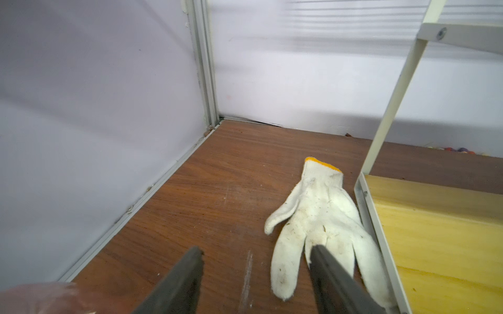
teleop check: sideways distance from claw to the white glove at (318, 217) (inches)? About 3 in right, I think.
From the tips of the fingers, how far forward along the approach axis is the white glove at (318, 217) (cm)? It's 10 cm.
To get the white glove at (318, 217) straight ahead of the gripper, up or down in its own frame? You'd move down.
